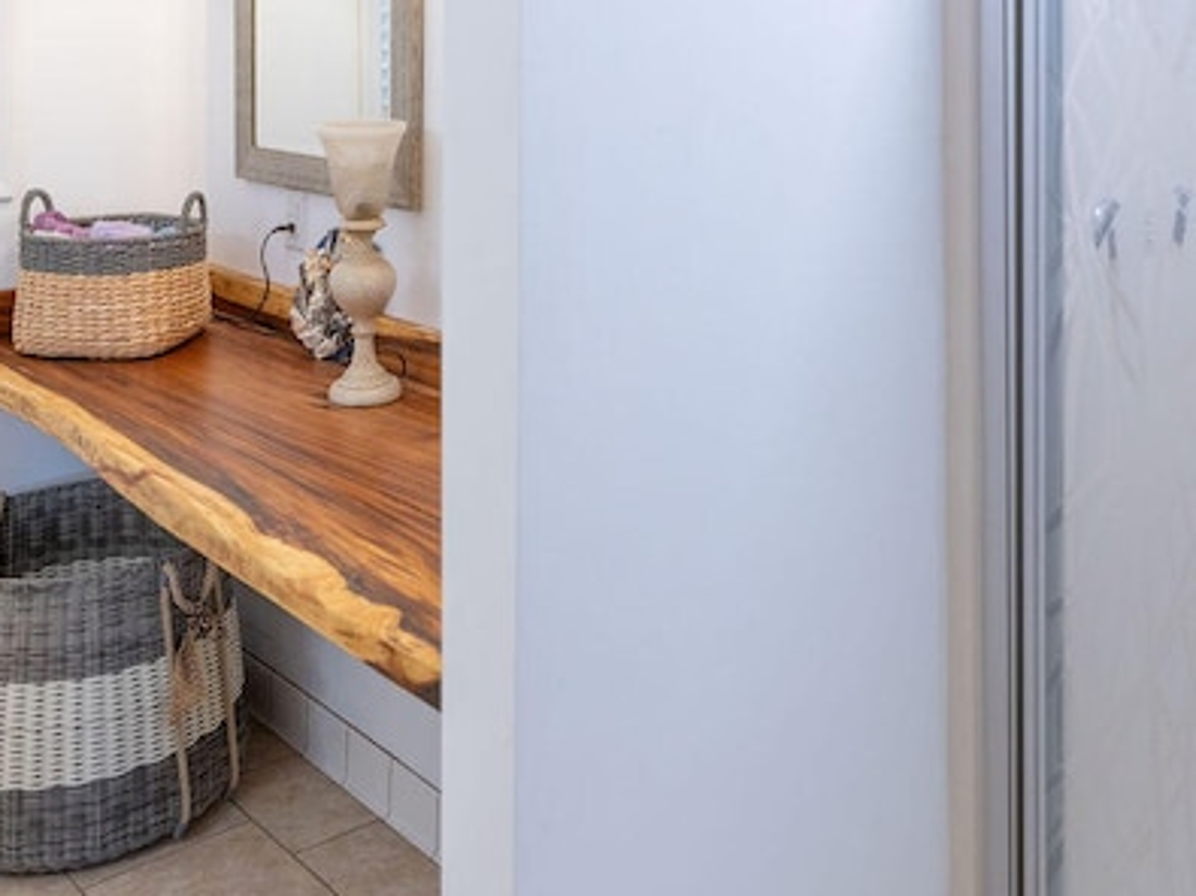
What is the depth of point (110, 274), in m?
2.465
